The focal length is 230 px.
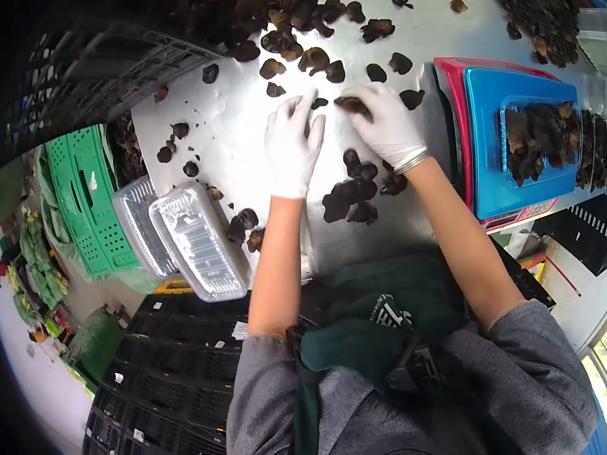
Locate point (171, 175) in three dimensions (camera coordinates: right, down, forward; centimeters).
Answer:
(-26.0, -9.9, 39.5)

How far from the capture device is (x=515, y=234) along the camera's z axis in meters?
1.188

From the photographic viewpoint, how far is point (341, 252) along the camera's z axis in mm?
445

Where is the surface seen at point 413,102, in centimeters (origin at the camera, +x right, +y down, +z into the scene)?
(16.5, -20.0, 29.7)

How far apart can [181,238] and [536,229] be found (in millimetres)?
2026

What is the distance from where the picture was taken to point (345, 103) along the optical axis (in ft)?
0.967

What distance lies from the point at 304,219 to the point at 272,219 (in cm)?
9.8

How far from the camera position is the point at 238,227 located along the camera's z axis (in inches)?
16.42

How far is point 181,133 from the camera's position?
340 mm

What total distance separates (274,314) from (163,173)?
34.0 centimetres

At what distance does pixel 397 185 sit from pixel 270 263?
9.38 inches

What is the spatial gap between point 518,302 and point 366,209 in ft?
0.912

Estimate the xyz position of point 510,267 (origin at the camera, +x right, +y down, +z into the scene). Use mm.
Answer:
(773, 151, 613)

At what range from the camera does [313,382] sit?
20.9 centimetres

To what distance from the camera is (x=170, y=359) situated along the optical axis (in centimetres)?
99.0

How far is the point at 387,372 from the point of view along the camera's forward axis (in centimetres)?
17.1

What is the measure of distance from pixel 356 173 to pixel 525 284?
0.787m

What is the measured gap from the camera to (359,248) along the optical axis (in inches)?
17.33
